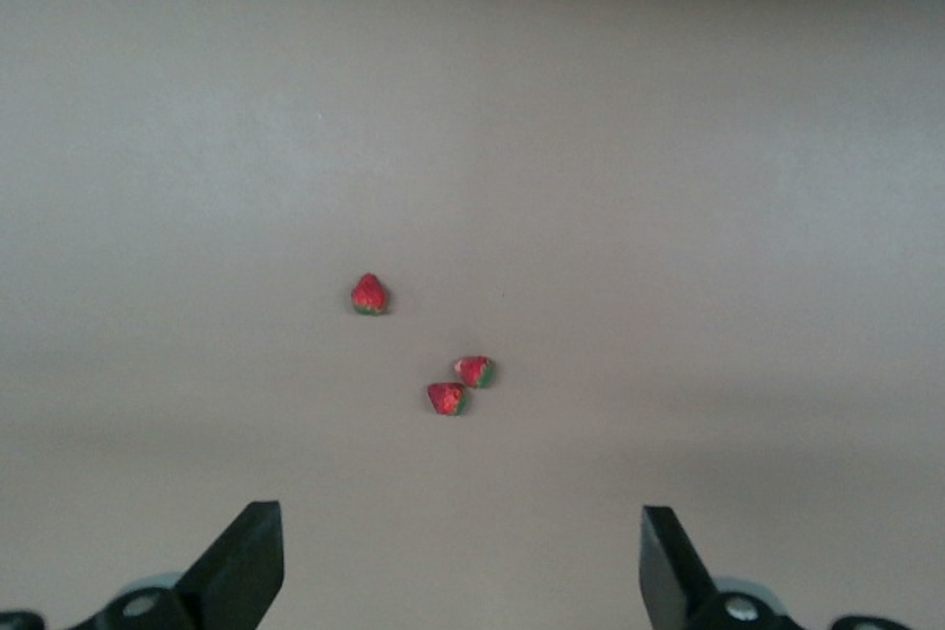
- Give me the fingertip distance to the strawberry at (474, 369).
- Roughly 16.3 inches.
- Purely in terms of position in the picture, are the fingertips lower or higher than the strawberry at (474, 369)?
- Lower.
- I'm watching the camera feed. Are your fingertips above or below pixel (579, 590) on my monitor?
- Above.
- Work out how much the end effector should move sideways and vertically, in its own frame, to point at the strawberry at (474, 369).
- Left 0.7 inches, then down 2.2 inches.
